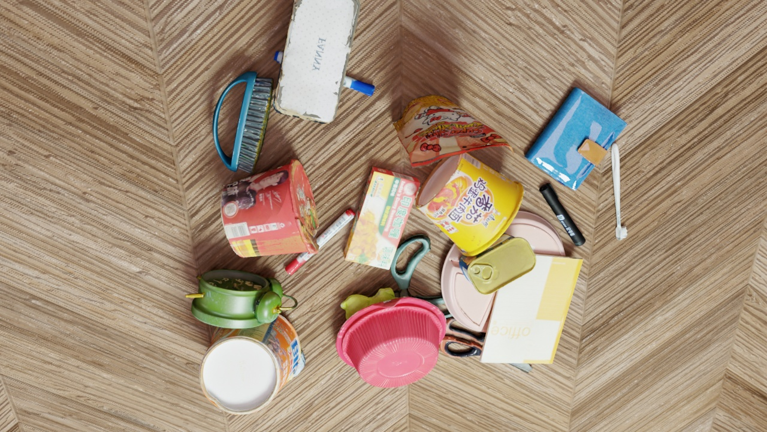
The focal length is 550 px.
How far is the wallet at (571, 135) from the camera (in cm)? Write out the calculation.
Edges: (601, 103), (549, 175)
Real size across the line of sight: about 13.9 cm
Apparent size = sqrt((601 - 549)^2 + (175 - 103)^2) = 89 px
Depth = focal length * real size / apparent size = 550 * 13.9 / 89 = 85.9 cm
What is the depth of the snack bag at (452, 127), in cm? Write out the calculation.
Edges: (409, 158), (506, 140)
Real size across the line of sight: about 13.2 cm
Apparent size = sqrt((506 - 409)^2 + (158 - 140)^2) = 99 px
Depth = focal length * real size / apparent size = 550 * 13.2 / 99 = 73.3 cm
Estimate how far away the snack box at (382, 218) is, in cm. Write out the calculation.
Edges: (397, 173), (366, 265)
Real size across the line of sight: about 15.3 cm
Apparent size = sqrt((397 - 366)^2 + (265 - 173)^2) = 97 px
Depth = focal length * real size / apparent size = 550 * 15.3 / 97 = 86.8 cm
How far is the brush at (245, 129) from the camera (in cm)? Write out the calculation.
Edges: (251, 71), (232, 171)
Real size across the line of sight: about 14.1 cm
Apparent size = sqrt((251 - 232)^2 + (171 - 71)^2) = 102 px
Depth = focal length * real size / apparent size = 550 * 14.1 / 102 = 76.0 cm
